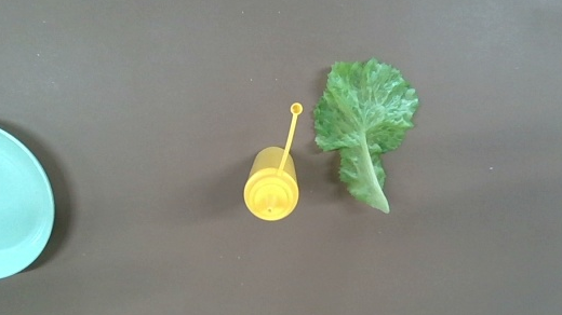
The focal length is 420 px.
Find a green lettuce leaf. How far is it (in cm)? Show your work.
Location: (365, 109)
Edges: (345, 182), (379, 63)
Span in pixels = √((379 - 345)² + (182 - 63)²) = 124 px
Physical span ≈ 13.8 cm
Depth = focal length × physical span / span in pixels = 420 × 13.8 / 124 = 46.7 cm
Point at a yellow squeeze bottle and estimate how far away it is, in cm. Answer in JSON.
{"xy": [272, 193], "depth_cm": 35.0}
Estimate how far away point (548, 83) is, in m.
0.472
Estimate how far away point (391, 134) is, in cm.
48.5
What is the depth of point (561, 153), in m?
0.490
